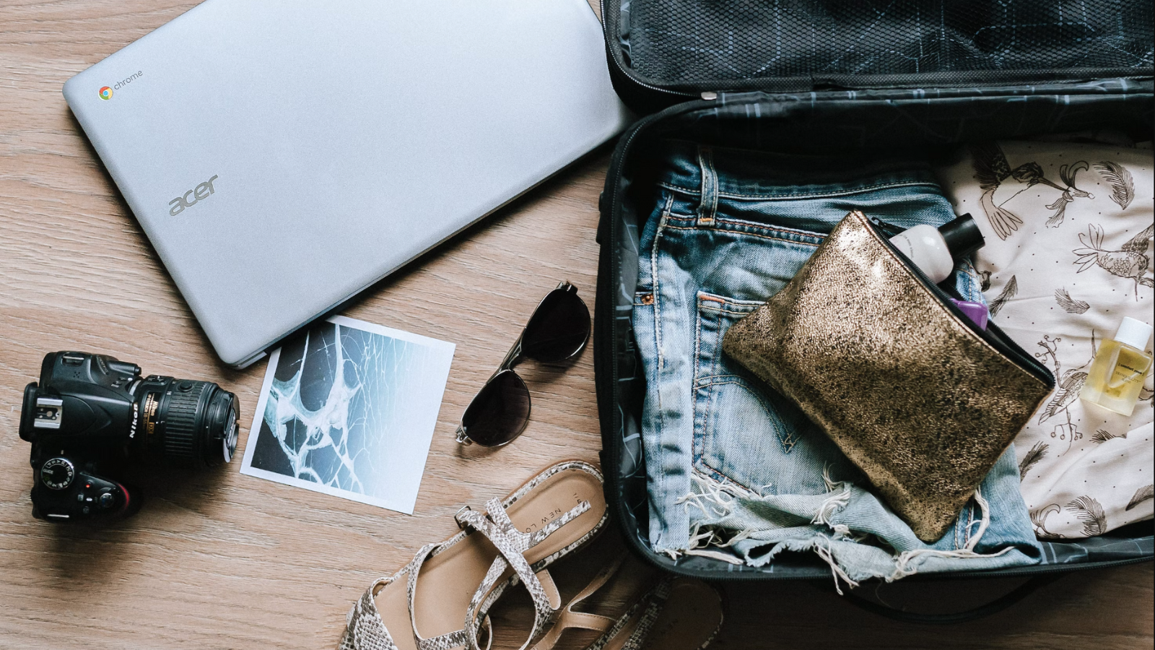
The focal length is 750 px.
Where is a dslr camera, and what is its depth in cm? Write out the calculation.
Pixel: (115, 430)
Edge pixels: (34, 449), (234, 405)
Size in pixels = sqrt((234 - 34)**2 + (449 - 405)**2) = 205 px
Real size ~ 13.5 cm
Depth = focal length * real size / size in pixels = 750 * 13.5 / 205 = 49.4 cm
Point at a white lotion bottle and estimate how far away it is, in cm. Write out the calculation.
Pixel: (939, 245)
Edge pixels: (902, 253), (982, 235)
Size in pixels = sqrt((982 - 902)**2 + (253 - 235)**2) = 82 px
Real size ~ 5.4 cm
Depth = focal length * real size / size in pixels = 750 * 5.4 / 82 = 49.4 cm
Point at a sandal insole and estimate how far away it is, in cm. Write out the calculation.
Pixel: (478, 557)
Edge pixels: (386, 628), (600, 482)
Size in pixels = sqrt((600 - 386)**2 + (628 - 482)**2) = 259 px
Real size ~ 19.6 cm
Depth = focal length * real size / size in pixels = 750 * 19.6 / 259 = 56.8 cm
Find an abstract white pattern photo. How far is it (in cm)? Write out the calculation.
Pixel: (349, 411)
Edge pixels: (240, 471), (453, 351)
Size in pixels = sqrt((453 - 240)**2 + (471 - 351)**2) = 244 px
Real size ~ 18.0 cm
Depth = focal length * real size / size in pixels = 750 * 18.0 / 244 = 55.3 cm
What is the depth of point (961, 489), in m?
0.479
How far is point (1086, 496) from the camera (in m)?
0.498
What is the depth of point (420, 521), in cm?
55.8
